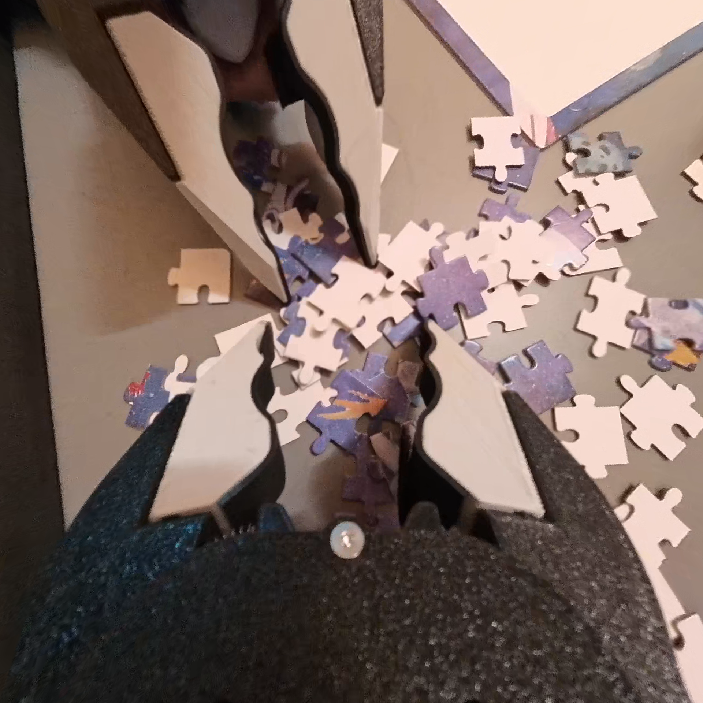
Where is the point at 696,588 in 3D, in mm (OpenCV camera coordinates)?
(155, 106, 132)

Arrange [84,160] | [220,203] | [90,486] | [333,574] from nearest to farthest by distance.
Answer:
[333,574]
[220,203]
[90,486]
[84,160]

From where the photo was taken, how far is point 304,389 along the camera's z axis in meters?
0.149

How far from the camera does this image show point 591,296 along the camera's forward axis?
0.155 m

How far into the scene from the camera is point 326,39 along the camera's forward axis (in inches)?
3.94

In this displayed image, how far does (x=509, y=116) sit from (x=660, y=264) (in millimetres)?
118

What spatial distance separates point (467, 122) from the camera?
174 millimetres

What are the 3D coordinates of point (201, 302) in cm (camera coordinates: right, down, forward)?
(-8.0, -2.6, 15.8)

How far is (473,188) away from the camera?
0.547 feet

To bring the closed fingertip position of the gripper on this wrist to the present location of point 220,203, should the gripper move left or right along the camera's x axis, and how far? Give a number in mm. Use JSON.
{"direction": "left", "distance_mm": 50}

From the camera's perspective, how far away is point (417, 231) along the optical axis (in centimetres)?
16.1

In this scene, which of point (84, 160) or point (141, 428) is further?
point (84, 160)

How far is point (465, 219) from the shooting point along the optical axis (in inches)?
6.44

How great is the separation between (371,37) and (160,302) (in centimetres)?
14.8

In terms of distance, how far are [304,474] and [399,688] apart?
111mm

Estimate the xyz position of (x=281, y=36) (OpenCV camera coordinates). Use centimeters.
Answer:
(-2.3, -10.5, 9.8)

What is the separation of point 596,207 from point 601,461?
5.27 inches

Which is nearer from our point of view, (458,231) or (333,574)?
(333,574)

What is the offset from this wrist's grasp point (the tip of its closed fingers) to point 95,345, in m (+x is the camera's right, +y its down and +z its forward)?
(-0.133, 0.012, 0.002)

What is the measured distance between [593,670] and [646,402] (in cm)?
15.7

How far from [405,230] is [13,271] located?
0.205 m

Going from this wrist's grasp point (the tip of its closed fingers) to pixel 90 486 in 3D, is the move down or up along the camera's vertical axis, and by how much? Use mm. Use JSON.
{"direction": "down", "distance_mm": 81}

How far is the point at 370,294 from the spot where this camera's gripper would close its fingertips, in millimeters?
19

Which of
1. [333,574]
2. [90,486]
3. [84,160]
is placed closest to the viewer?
[333,574]

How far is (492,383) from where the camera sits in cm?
9.3

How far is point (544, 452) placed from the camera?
7.1 centimetres

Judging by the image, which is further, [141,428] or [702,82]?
[702,82]
